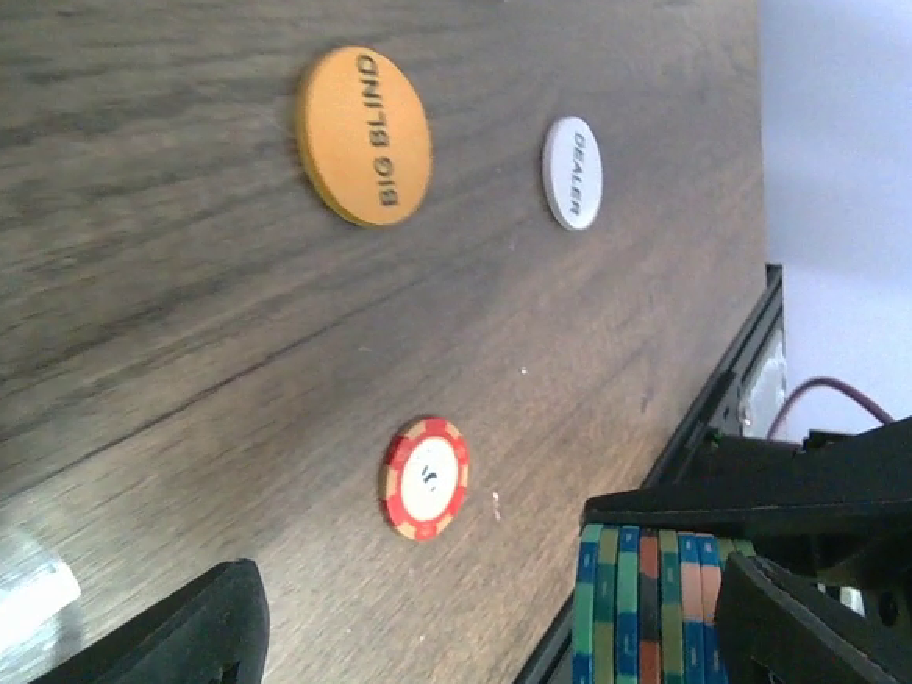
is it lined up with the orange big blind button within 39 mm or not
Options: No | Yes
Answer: No
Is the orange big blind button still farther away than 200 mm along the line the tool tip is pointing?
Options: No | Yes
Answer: No
